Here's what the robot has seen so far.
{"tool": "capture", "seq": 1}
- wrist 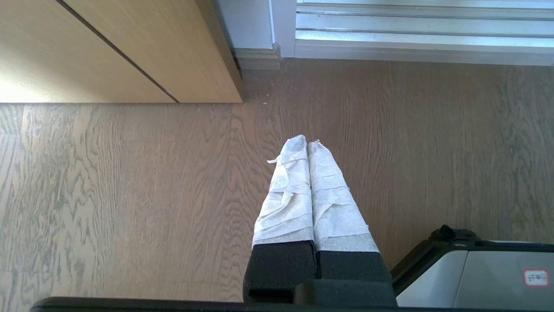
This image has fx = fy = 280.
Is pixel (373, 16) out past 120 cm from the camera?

no

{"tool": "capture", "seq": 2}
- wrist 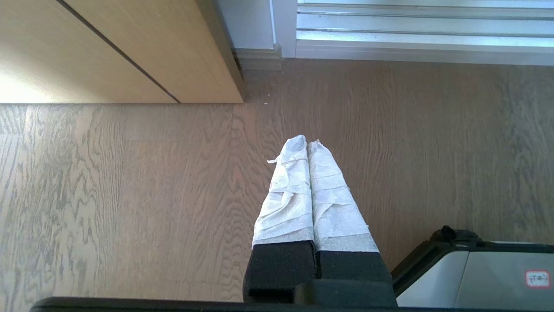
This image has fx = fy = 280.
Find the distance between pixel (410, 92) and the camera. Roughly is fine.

70 cm

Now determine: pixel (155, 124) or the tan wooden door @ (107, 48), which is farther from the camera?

pixel (155, 124)

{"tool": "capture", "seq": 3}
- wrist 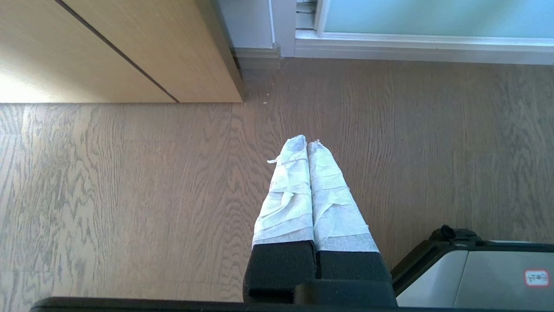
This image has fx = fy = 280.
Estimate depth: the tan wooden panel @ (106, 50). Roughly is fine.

44 cm

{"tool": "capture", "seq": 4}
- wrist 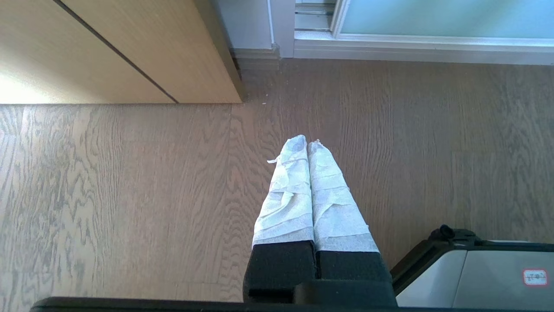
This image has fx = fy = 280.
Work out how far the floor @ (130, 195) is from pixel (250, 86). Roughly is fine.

39 cm

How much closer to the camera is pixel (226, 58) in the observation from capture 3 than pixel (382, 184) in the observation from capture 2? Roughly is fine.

17 cm

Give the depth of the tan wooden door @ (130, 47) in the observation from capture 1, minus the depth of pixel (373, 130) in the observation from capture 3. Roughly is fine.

-25 cm

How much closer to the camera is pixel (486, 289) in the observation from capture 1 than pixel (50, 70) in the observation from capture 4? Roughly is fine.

11 cm

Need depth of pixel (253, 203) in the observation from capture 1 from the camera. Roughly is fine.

66 cm

